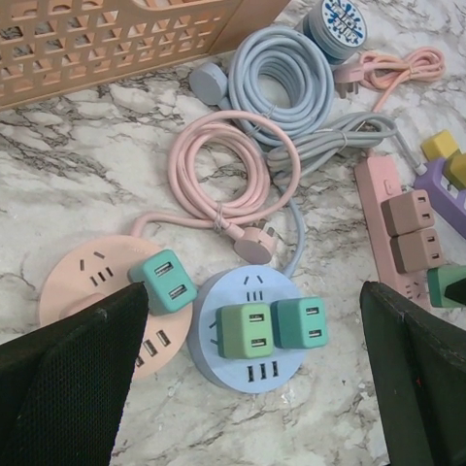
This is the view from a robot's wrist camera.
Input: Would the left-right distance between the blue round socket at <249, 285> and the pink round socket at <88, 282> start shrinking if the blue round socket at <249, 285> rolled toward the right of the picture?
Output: No
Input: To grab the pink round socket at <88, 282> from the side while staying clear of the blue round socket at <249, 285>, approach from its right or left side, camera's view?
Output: Left
